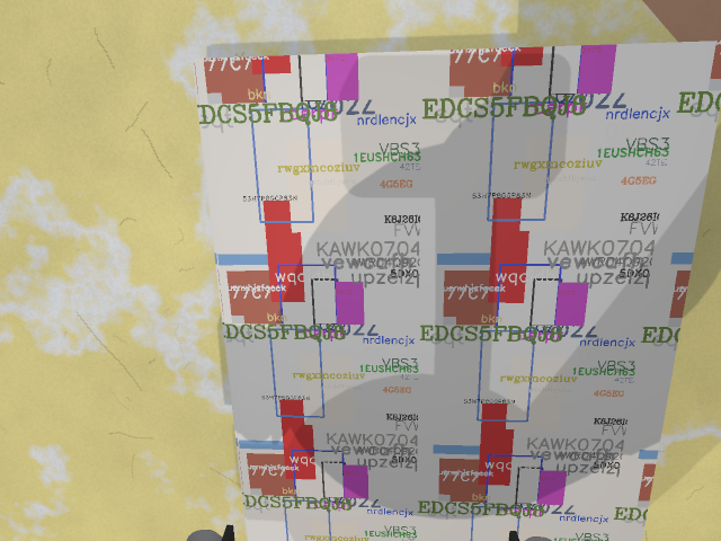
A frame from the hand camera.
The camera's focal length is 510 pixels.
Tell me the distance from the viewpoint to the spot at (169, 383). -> 6.5 in
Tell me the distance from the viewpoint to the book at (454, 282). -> 5.4 in
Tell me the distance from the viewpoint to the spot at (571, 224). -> 5.1 in
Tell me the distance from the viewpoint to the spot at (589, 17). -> 4.9 in
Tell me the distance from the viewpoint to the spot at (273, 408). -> 6.0 in
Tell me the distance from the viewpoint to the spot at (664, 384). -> 5.5 in
